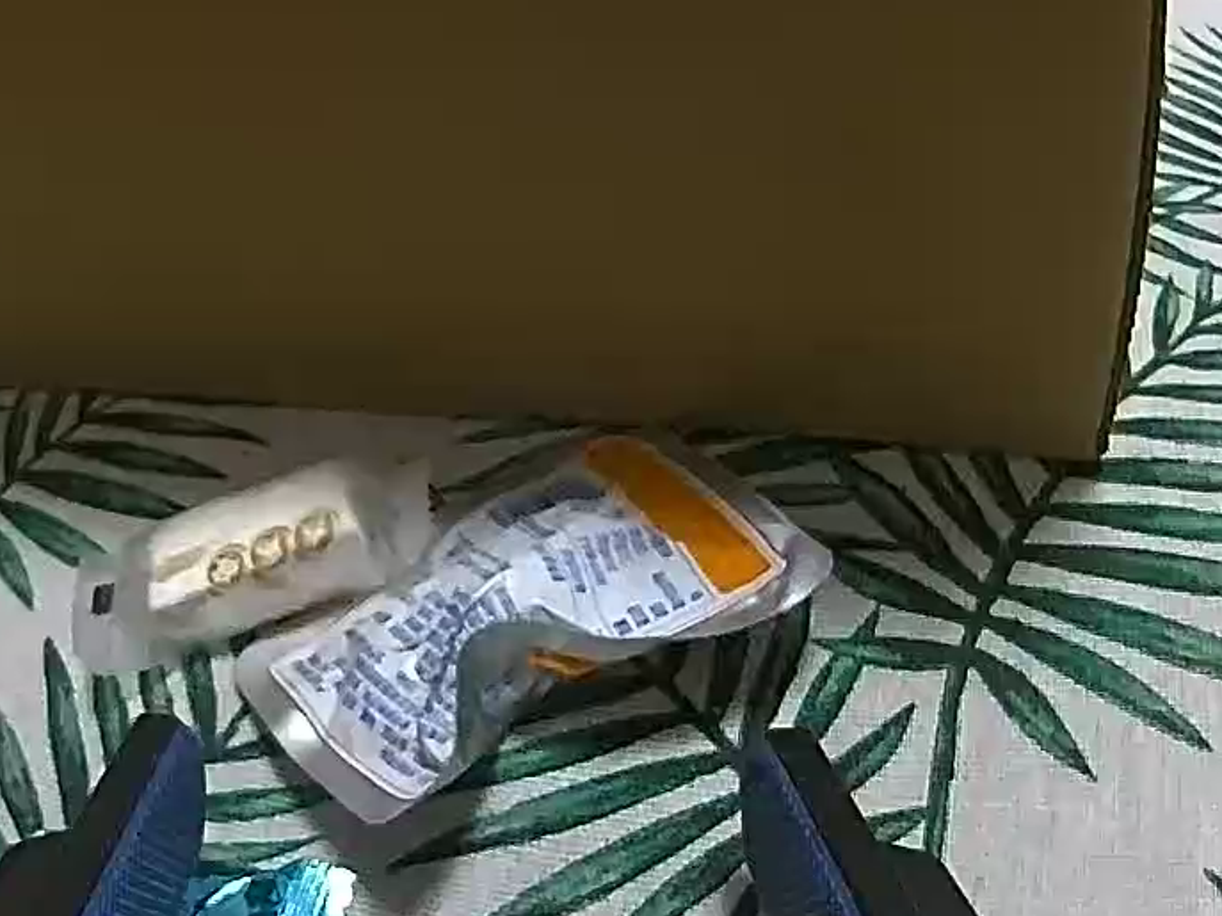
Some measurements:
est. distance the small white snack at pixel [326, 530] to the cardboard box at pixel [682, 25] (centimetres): 9.5
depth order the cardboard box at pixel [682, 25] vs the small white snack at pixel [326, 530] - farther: small white snack
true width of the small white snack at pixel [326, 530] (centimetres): 2.3
